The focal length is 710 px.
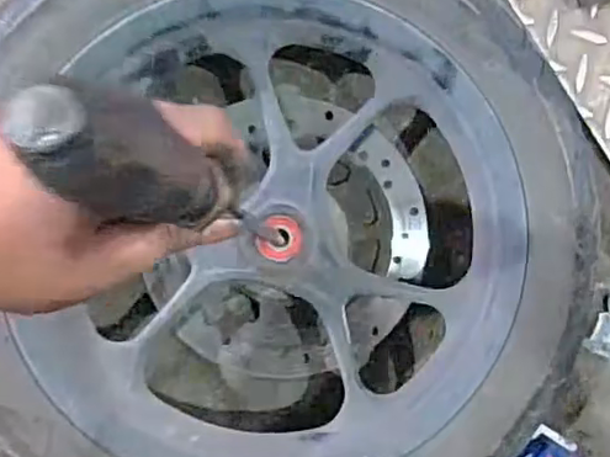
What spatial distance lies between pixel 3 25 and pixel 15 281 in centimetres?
24.0

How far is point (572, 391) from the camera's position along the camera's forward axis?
0.56 metres

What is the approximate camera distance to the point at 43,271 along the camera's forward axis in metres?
0.29

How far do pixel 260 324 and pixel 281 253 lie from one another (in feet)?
0.34

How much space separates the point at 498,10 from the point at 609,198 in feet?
0.64

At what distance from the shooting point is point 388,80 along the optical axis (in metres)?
0.50

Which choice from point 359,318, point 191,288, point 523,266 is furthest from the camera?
point 359,318

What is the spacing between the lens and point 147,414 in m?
0.50

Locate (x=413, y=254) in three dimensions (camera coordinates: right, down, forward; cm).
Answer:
(8.9, 2.1, 56.5)

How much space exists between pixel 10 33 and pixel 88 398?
225 millimetres

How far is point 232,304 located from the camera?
57.2 cm

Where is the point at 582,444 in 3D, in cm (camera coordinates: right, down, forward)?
(23.2, 18.1, 56.3)

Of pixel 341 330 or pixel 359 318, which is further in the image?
pixel 359 318

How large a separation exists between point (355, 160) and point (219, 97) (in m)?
0.12

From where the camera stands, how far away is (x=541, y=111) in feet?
1.48

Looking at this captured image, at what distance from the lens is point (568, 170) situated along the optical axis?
45.3 centimetres

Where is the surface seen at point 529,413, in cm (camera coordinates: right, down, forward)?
(15.2, 12.5, 46.2)

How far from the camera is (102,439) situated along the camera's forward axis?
47.7 cm

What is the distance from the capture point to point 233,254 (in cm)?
50.6

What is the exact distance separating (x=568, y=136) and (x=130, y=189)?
0.33m

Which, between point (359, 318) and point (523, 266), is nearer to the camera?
point (523, 266)

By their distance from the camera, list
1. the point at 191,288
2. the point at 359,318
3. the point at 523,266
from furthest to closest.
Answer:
the point at 359,318
the point at 191,288
the point at 523,266
